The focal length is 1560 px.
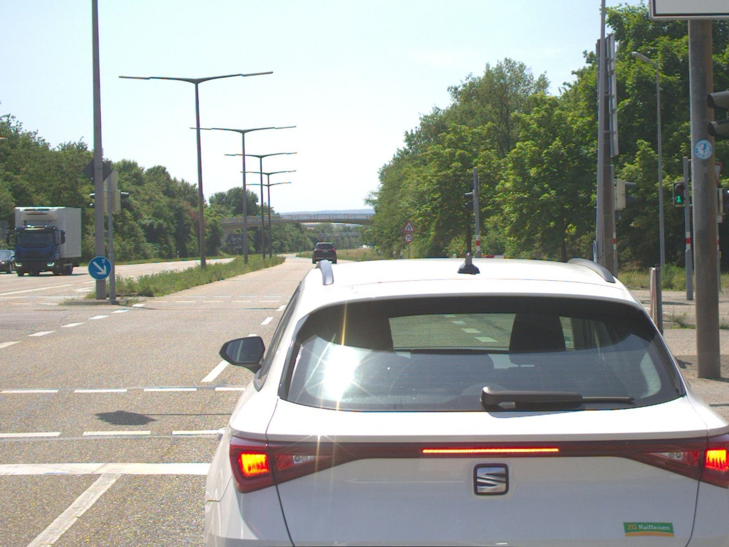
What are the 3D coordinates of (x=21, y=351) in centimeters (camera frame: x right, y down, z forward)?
(-476, 107, 2170)

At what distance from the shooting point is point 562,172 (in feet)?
214

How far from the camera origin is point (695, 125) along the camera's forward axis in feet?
192

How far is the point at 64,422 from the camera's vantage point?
13184 millimetres

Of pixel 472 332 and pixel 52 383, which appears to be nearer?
pixel 472 332

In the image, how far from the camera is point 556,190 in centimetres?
6294

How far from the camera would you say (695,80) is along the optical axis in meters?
60.1

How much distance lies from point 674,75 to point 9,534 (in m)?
53.9

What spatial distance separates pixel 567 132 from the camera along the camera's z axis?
6457 centimetres

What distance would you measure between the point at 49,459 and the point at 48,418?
274 cm

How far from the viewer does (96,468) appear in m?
10.5

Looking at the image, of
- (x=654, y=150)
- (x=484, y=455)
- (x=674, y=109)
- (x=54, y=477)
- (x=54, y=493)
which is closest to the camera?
(x=484, y=455)

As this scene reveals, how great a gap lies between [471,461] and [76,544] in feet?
13.7

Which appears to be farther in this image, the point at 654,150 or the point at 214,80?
the point at 214,80

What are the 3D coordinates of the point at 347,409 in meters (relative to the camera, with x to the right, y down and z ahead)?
(-0.05, 0.39, 4.47)

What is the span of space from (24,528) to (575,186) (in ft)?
185

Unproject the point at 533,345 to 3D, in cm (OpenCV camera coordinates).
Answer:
(51, 22, 472)

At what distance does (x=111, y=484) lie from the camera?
32.3 feet

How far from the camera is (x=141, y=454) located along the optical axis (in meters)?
11.2

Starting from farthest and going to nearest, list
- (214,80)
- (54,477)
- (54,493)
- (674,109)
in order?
1. (214,80)
2. (674,109)
3. (54,477)
4. (54,493)

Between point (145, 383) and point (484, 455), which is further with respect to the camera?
point (145, 383)

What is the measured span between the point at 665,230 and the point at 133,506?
52.1 m

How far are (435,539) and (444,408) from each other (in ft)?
1.23
